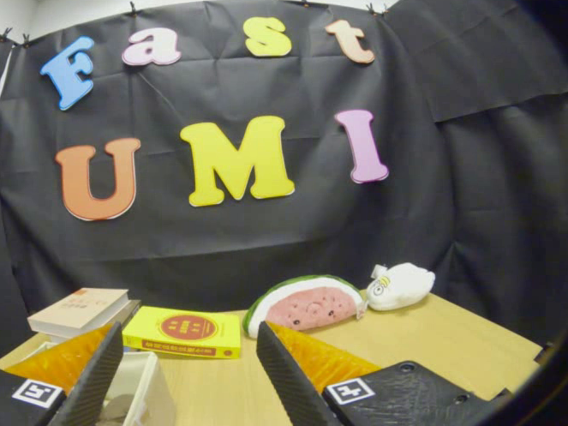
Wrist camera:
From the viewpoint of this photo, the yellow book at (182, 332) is 53.0 cm away.
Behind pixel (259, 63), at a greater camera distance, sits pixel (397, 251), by 15.0 cm.
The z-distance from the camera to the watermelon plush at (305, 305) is 61.8 cm.
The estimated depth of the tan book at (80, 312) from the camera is 49.2 cm.
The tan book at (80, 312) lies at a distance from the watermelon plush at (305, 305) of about 54.6 cm.
